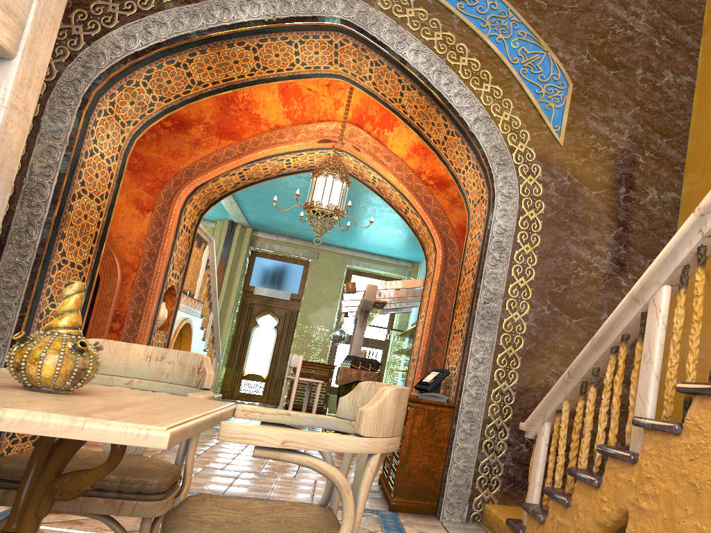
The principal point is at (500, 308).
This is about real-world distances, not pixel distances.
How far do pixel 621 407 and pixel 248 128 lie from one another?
6431 mm

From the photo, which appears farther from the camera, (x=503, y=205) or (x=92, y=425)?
(x=503, y=205)

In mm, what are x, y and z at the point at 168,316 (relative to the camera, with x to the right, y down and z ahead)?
(-4818, 116, 8645)

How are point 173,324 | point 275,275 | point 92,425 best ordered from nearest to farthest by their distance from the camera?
point 92,425 → point 173,324 → point 275,275

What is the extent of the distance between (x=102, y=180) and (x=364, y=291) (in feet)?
15.1

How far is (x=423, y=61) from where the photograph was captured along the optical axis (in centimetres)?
566

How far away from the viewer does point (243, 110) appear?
8266mm

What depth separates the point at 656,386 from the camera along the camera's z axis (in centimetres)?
319

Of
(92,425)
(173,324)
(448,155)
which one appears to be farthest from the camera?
(173,324)

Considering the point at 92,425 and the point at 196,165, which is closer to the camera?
the point at 92,425

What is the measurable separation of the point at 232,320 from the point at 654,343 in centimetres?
1426

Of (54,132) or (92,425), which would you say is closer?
(92,425)

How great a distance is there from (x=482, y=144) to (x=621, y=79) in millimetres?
1796

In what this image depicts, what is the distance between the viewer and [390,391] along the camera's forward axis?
1.89 m

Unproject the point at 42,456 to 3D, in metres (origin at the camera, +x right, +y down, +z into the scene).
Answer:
(-1.43, 0.47, 1.87)

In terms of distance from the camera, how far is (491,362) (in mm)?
5563

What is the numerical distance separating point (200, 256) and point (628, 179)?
746cm

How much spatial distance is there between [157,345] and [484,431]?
5388 mm

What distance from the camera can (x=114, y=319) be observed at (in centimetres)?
768

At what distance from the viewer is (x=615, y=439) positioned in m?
3.56

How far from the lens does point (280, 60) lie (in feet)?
19.8

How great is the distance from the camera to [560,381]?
4.24m

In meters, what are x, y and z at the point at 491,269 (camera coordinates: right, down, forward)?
(-0.07, -0.38, 5.65)
